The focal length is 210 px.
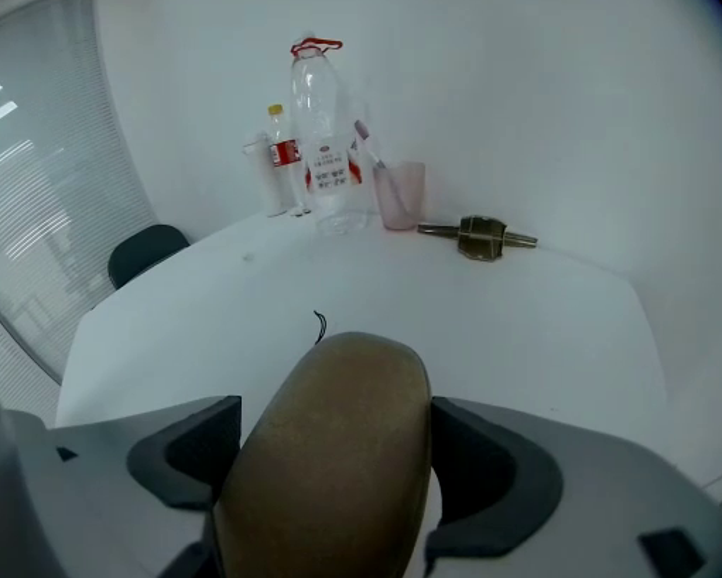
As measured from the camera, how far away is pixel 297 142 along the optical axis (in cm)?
38.5

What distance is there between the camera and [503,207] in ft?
0.894

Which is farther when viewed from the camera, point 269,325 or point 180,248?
point 180,248

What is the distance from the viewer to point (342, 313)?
0.209 metres

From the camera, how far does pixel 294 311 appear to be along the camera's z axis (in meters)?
0.218

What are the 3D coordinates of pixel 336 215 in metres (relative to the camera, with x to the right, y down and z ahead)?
(-0.039, -0.125, 0.351)

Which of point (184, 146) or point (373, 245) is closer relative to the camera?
point (373, 245)

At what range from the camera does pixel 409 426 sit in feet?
0.245

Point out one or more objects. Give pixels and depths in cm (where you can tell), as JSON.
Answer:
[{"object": "brown oval glasses case", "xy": [328, 472]}, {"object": "tiny black scrap", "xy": [320, 325], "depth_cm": 19.8}]

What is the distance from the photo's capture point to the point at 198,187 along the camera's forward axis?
662 mm

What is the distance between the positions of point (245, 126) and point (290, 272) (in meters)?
0.461

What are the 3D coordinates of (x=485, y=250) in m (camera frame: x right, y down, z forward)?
(0.153, -0.047, 0.246)

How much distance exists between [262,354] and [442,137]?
1.140 feet

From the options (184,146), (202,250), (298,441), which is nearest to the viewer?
(298,441)

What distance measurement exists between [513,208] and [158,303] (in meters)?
0.565

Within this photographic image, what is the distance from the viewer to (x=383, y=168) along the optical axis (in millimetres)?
323

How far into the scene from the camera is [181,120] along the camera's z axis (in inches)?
19.39

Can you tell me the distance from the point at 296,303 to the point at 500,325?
20.4cm
